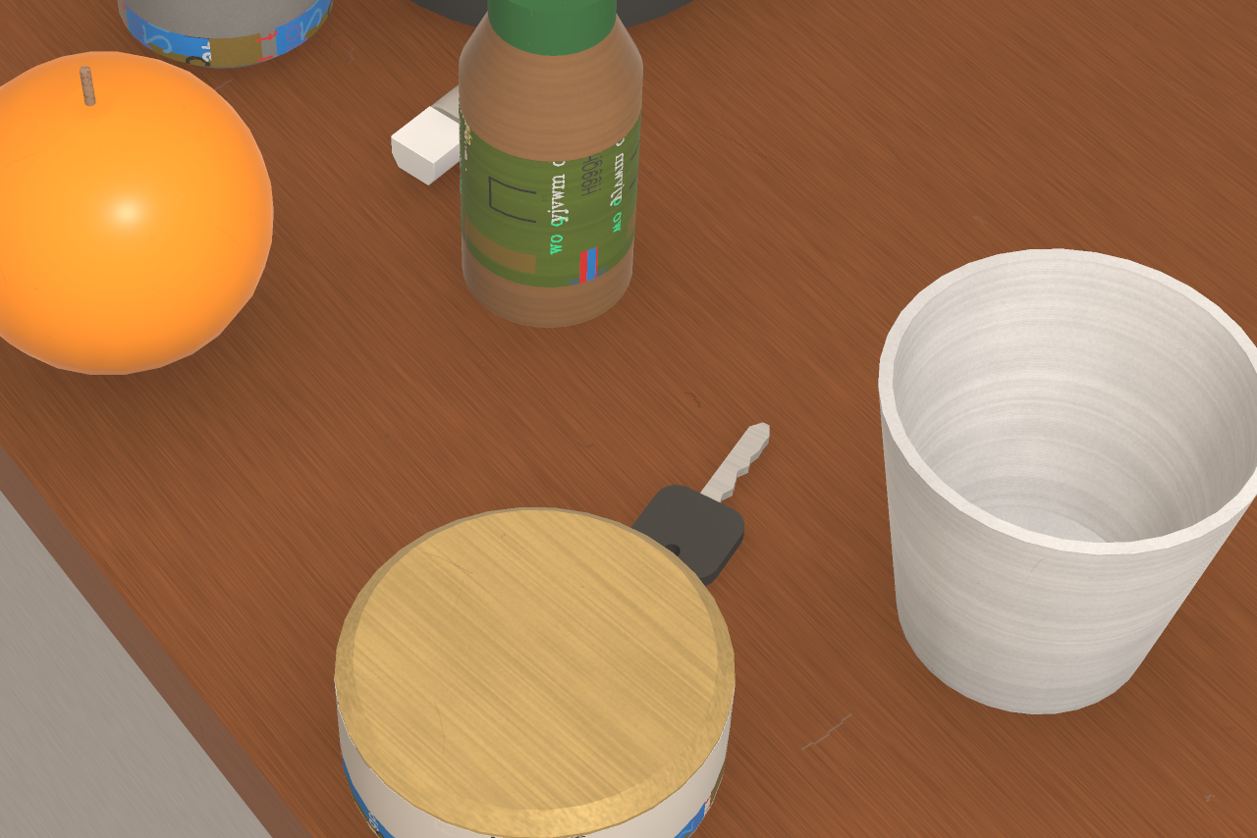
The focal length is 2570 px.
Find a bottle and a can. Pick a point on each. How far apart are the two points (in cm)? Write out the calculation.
Bottle: pixel (549, 159), depth ≈ 60.5 cm
Can: pixel (534, 684), depth ≈ 53.7 cm
Offset in the image plane ≈ 11.7 cm
Depth offset = 60.5 - 53.7 = 6.8 cm
Total distance = √(offset in the image plane² + depth offset²) = √(11.7² + 6.8²) = 13.5 cm
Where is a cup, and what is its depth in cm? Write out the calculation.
Location: (1061, 450)
Edge pixels: (1067, 249), (1067, 710)
Size in pixels = 710 - 249 = 461 px
Actual size ≈ 10.3 cm
Depth = focal length × actual size / size in pixels = 2570 × 10.3 / 461 = 57.4 cm
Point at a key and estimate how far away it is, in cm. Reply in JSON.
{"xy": [703, 512], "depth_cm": 60.8}
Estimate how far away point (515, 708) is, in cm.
53.3
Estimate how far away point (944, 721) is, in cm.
57.7
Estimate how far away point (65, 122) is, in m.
0.588
